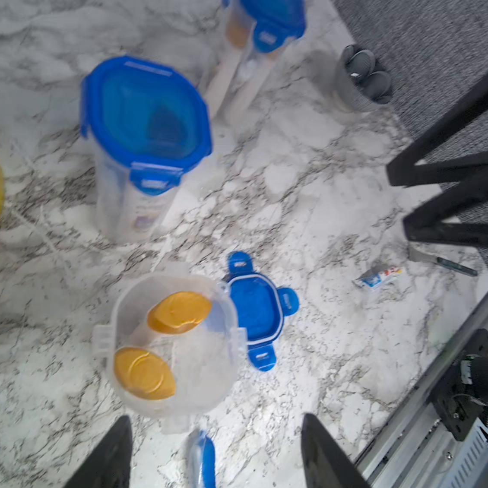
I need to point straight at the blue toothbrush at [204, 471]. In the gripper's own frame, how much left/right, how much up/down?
The alignment correction needed for the blue toothbrush at [204, 471] in the gripper frame is 6 millimeters left and 187 millimeters down.
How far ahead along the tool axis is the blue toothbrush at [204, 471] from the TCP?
Moving straight along its axis, the tool tip reaches the level of the blue toothbrush at [204, 471] after 92 millimeters.
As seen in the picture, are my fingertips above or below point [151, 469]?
The fingertips appear above point [151, 469] in the picture.
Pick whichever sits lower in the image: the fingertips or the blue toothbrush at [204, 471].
The blue toothbrush at [204, 471] is lower in the image.
